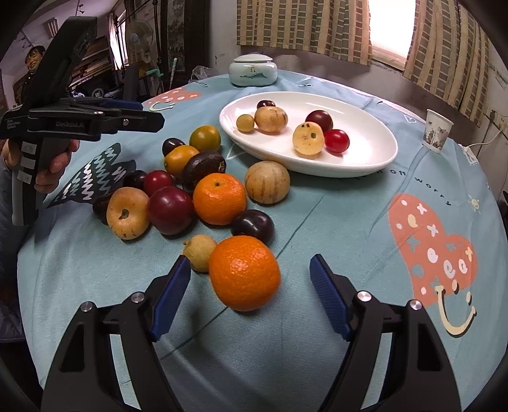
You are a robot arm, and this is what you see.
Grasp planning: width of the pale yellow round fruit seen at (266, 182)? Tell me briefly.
Close to 4 cm.
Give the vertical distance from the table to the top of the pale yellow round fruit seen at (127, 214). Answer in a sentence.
It reaches 3 cm.
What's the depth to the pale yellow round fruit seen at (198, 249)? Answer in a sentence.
Its depth is about 12 cm.
